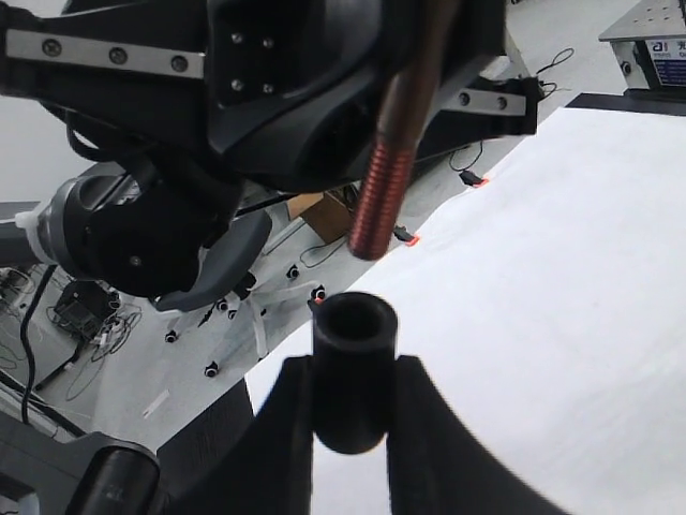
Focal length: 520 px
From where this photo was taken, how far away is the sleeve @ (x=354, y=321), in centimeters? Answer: 11
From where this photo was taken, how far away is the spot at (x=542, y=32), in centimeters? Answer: 314
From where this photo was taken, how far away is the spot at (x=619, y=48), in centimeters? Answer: 74
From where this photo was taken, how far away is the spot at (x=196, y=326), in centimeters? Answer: 310
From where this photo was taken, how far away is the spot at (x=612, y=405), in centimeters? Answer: 40
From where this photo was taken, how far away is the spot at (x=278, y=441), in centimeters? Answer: 8
